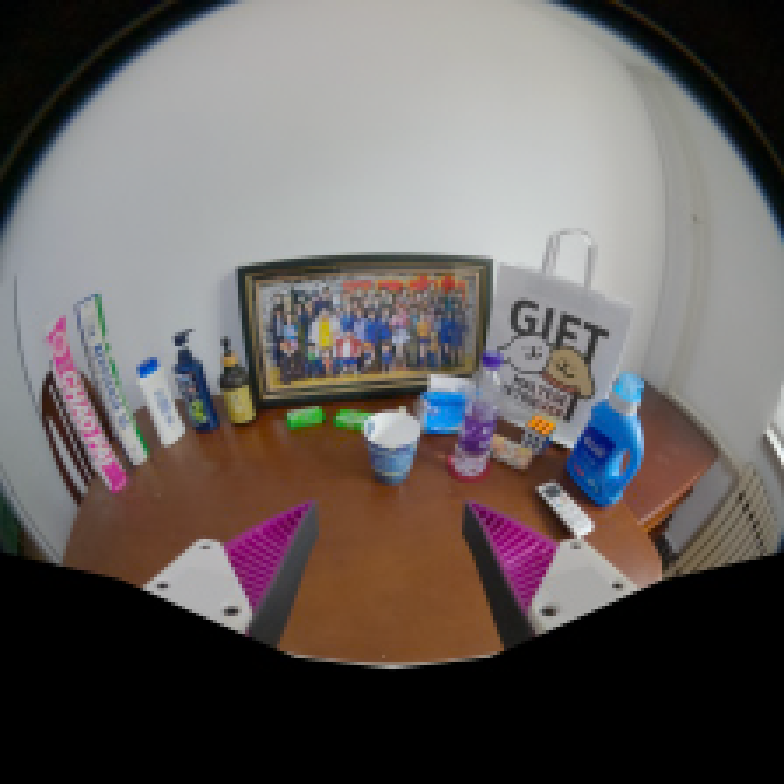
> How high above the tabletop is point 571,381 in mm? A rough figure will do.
159
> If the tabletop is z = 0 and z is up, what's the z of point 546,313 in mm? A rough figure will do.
274
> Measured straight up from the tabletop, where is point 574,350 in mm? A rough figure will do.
222
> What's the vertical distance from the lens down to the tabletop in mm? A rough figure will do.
416
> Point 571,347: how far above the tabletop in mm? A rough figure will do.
225
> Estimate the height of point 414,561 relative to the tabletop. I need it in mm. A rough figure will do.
0
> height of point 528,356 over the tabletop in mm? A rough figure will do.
173
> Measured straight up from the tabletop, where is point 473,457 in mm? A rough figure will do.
58
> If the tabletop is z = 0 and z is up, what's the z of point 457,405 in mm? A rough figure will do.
59
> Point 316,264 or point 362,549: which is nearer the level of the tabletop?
point 362,549
